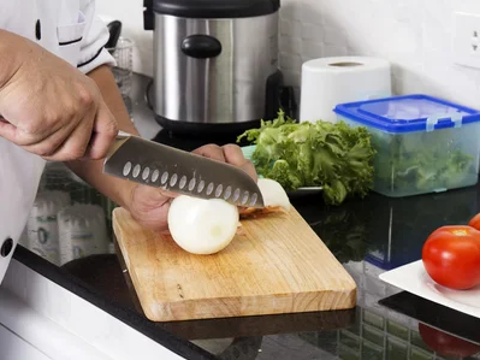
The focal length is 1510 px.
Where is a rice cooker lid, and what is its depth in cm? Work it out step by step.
Location: (215, 3)
Edges: (144, 5), (278, 1)
Size in the image = sqrt((278 - 144)**2 + (5 - 1)**2) = 134 px
Actual size ~ 21.9 cm
Distance from the camera = focal length * actual size / size in the image = 1510 * 21.9 / 134 = 246.8 cm
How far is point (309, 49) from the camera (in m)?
2.558
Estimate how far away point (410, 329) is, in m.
1.805
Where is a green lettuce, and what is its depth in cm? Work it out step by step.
Location: (314, 157)
Edges: (237, 137), (373, 170)
Size in the image = sqrt((373 - 237)**2 + (170 - 137)**2) = 140 px
Actual size ~ 20.2 cm
Distance from the camera = focal length * actual size / size in the image = 1510 * 20.2 / 140 = 217.9 cm
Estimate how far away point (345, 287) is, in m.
1.843
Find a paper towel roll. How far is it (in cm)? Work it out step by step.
Location: (341, 84)
Edges: (300, 98), (390, 69)
Size in the image = sqrt((390 - 300)**2 + (98 - 69)**2) = 95 px
Actual size ~ 14.7 cm
Distance from the camera = focal length * actual size / size in the image = 1510 * 14.7 / 95 = 233.7 cm
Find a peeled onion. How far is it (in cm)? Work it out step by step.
Location: (202, 224)
Edges: (167, 219), (236, 228)
Size in the image = sqrt((236 - 167)**2 + (228 - 219)**2) = 70 px
Actual size ~ 8.9 cm
Distance from the camera = focal length * actual size / size in the image = 1510 * 8.9 / 70 = 192.0 cm
